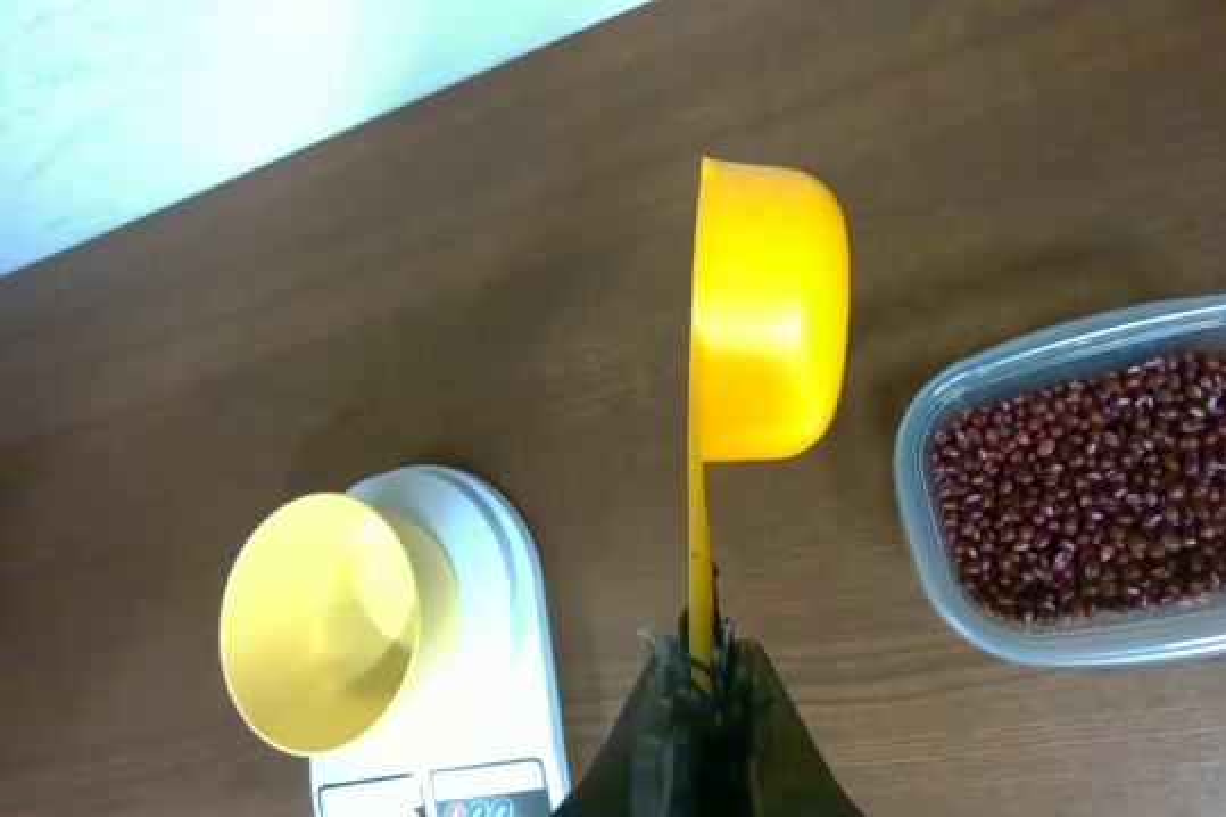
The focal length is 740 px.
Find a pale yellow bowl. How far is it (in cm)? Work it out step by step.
Position in the image: (335, 633)
Endpoints: (239, 710), (412, 526)
Apparent span = √((412 - 239)² + (710 - 526)²) = 253 px
Physical span ≈ 12.2 cm
Depth = focal length · physical span / apparent span = 740 · 12.2 / 253 = 35.7 cm
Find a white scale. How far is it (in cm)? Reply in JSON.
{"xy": [462, 756], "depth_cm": 37.6}
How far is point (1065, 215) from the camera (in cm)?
35.6
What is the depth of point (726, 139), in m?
0.423
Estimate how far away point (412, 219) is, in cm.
48.5
